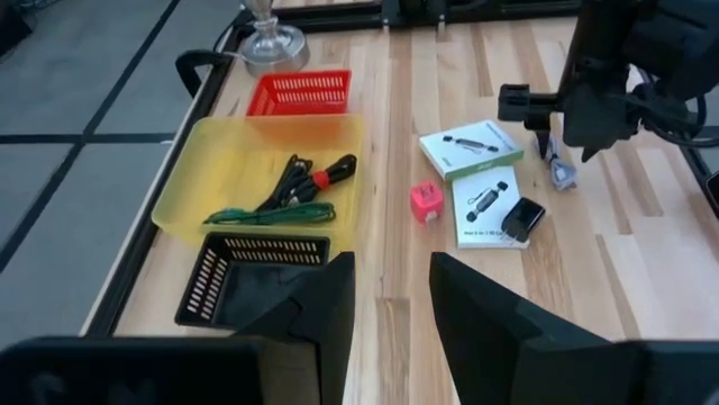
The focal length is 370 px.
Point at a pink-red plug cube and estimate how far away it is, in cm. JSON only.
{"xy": [425, 192], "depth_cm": 45.1}
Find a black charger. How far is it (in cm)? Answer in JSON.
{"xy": [525, 215], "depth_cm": 41.0}
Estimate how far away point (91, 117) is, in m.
2.124
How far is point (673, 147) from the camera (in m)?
0.496
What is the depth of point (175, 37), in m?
2.533
